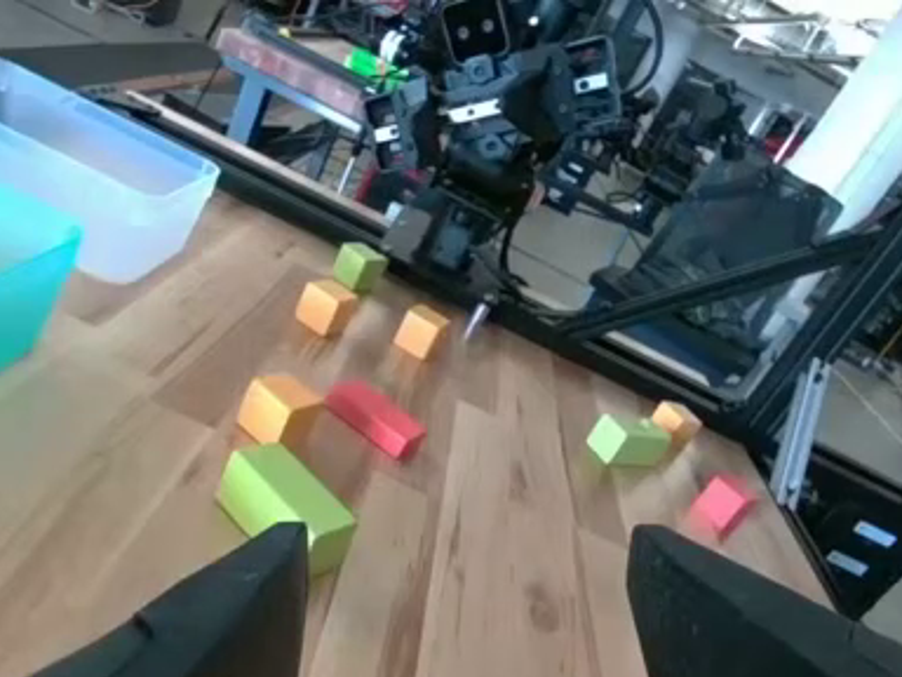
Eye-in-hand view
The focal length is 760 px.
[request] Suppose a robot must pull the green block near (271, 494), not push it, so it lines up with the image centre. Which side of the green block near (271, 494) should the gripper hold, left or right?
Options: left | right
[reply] right
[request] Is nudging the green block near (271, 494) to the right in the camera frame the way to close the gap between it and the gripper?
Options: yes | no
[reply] yes
